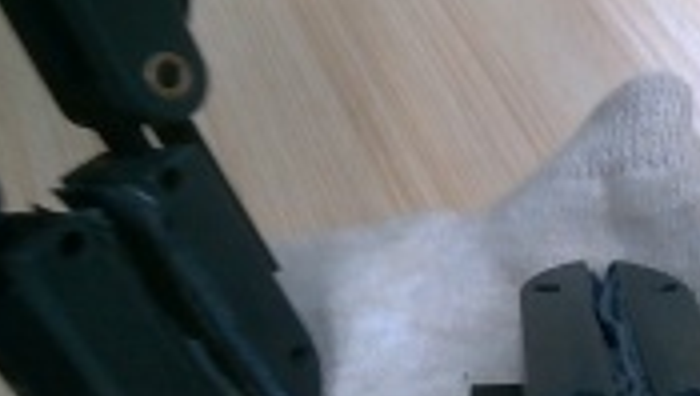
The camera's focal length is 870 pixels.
Q: Please report the distance between the lens and the cloth @ x=446, y=294.
(A) 176 mm
(B) 103 mm
(C) 61 mm
A: B
Q: Distance of the surface at x=342, y=34 from the lens?
(A) 189 mm
(B) 67 mm
(C) 134 mm
(D) 94 mm
A: A
Q: camera to the surface at x=482, y=350 distance pls
(A) 62 mm
(B) 100 mm
A: B
Q: How far is the surface at x=142, y=98 from where the picture was taken?
(A) 214 mm
(B) 99 mm
A: B
Q: Please tell me the depth of the surface at x=554, y=142 as seen from the camera.
(A) 72 mm
(B) 107 mm
(C) 160 mm
A: C
Q: How much is the distance from the cloth @ x=446, y=294 to the surface at x=142, y=98?
(A) 40 mm
(B) 80 mm
(C) 19 mm
(D) 10 mm
A: A
